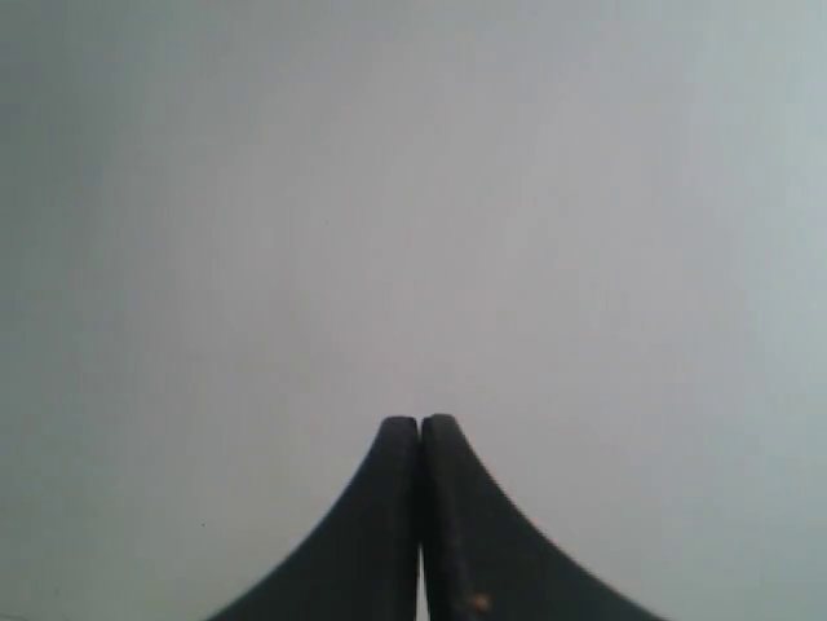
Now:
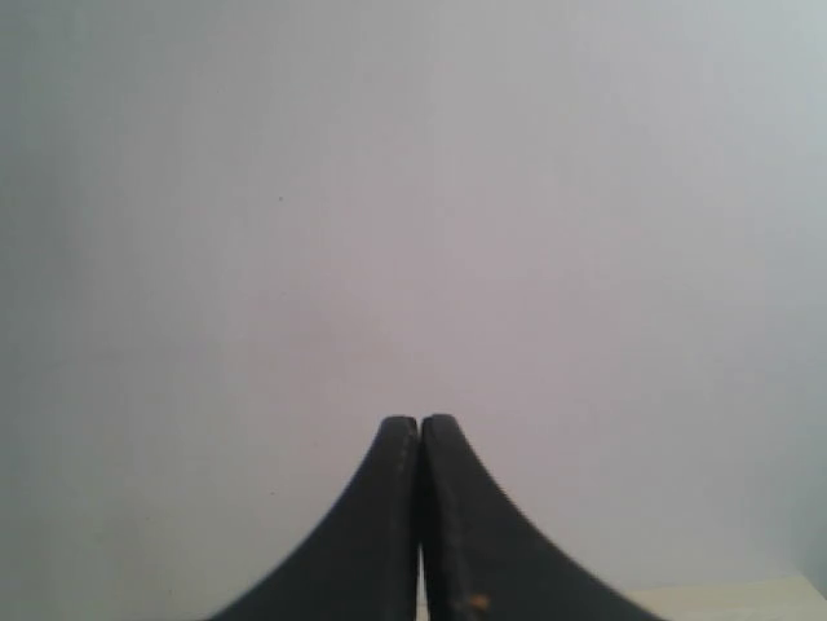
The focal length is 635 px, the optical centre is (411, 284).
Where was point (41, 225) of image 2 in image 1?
[68, 169]
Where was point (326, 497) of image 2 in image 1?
[257, 552]
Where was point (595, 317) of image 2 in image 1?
[604, 462]
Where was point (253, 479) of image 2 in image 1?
[188, 507]
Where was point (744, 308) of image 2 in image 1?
[759, 506]
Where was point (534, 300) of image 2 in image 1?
[548, 423]
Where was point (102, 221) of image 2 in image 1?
[133, 187]
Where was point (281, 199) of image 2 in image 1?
[326, 230]
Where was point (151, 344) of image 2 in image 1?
[135, 330]
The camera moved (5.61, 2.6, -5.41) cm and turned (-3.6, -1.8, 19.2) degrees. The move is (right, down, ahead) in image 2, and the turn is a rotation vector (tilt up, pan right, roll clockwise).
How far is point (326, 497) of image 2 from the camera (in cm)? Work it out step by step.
Same point in image 1: (257, 552)
Lens distortion: small
Corrected for the turn = (257, 552) rotated by (3.6, 1.8, -19.2) degrees = (368, 537)
Disparity in x = 368 − 326 = 42 px
Pixels from centre = 368 − 411 = -43 px
Depth = (focal length × move right − pixels from centre × move ahead) ÷ disparity = (635 × 5.61 − (-43) × (-5.41)) ÷ 42 = (3562.35 − 232.63) ÷ 42 = 3329.72 ÷ 42 = 79.3 cm
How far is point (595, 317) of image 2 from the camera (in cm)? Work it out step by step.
Same point in image 1: (604, 462)
Lens distortion: small
Corrected for the turn = (604, 462) rotated by (3.6, 1.8, -19.2) degrees = (665, 346)
Disparity in x = 665 − 595 = 70 px
Pixels from centre = 665 − 411 = 254 px
Depth = (focal length × move right − pixels from centre × move ahead) ÷ disparity = (635 × 5.61 − 254 × (-5.41)) ÷ 70 = (3562.35 − (-1374.14)) ÷ 70 = 4936.49 ÷ 70 = 70.5 cm
